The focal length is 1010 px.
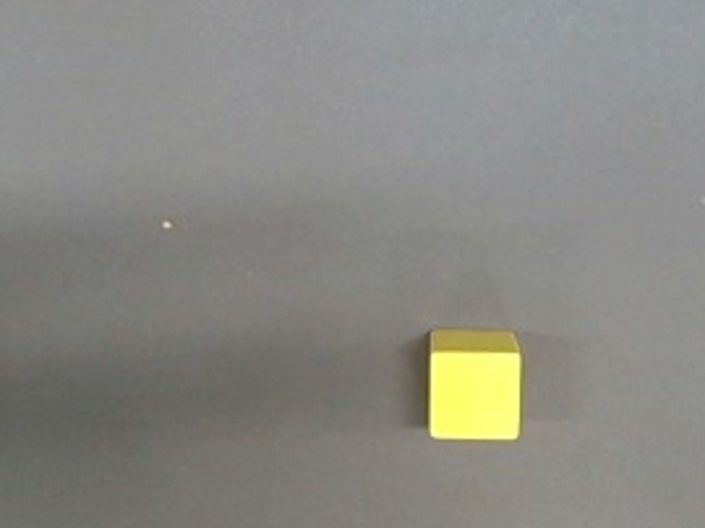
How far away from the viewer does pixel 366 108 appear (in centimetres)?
58.1

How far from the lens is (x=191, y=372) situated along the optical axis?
0.62 metres

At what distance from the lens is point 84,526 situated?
0.65 m

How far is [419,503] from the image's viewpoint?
2.053 feet

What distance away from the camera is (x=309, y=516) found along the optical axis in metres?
0.63

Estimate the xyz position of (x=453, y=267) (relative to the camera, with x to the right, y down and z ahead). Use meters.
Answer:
(0.060, 0.002, 0.596)

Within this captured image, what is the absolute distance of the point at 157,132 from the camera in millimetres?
593

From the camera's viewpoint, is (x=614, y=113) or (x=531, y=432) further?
(x=531, y=432)

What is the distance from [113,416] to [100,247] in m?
0.10

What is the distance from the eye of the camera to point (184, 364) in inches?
24.39

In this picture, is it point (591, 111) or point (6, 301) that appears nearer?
point (591, 111)

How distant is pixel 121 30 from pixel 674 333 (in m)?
0.37

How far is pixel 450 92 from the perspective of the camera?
0.57m

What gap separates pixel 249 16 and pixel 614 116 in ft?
0.71

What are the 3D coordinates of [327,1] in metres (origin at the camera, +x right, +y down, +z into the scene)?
(-0.014, -0.150, 0.571)

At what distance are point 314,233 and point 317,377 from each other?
87mm

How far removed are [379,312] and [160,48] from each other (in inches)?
7.87

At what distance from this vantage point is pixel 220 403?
0.62 m

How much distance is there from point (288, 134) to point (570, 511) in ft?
0.93

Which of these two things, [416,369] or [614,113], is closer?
[614,113]

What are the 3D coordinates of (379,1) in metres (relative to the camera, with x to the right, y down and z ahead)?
(0.016, -0.150, 0.568)
